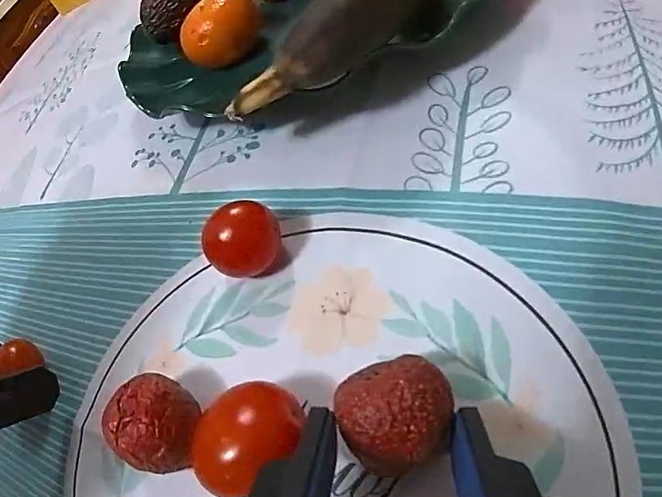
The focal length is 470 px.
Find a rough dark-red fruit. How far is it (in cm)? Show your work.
Location: (394, 413)
Opposite edges: (344, 441), (452, 388)
Size in the image = √((452 - 344)² + (441 - 388)²) = 120 px
Physical size ≈ 3.0 cm
Distance from the camera = focal length × physical size / size in the image = 470 × 3.0 / 120 = 11.8 cm
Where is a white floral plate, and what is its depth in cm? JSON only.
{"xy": [545, 352], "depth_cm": 13.3}
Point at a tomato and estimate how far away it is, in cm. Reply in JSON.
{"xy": [246, 437], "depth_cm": 11.6}
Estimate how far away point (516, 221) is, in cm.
15.4
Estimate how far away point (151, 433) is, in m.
0.125
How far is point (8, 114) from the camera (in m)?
0.334
